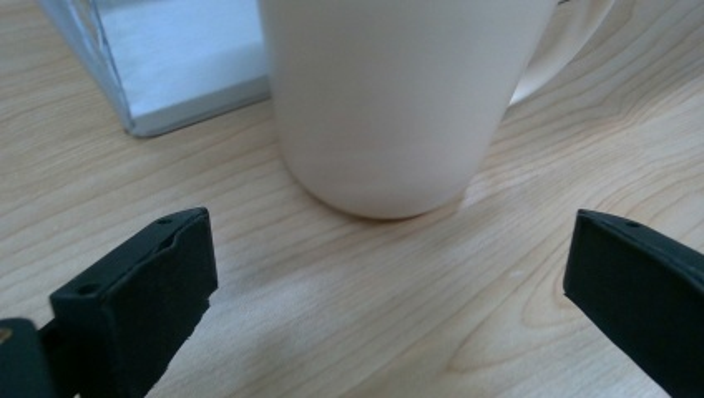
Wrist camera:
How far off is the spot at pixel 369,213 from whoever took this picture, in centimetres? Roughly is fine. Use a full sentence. The spot at pixel 369,213 has a depth from the camera of 14 centimetres.
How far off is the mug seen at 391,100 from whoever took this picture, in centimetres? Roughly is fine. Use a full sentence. The mug seen at 391,100 has a depth from the camera of 9 centimetres.
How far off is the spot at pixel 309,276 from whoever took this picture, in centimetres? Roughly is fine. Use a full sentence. The spot at pixel 309,276 has a depth from the camera of 13 centimetres.
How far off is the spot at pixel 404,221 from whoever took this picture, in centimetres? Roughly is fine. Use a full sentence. The spot at pixel 404,221 has a depth from the camera of 14 centimetres.
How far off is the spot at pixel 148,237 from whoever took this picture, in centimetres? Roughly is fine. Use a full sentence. The spot at pixel 148,237 has a depth from the camera of 7 centimetres.
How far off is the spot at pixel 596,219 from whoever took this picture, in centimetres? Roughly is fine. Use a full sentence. The spot at pixel 596,219 has a depth from the camera of 8 centimetres.
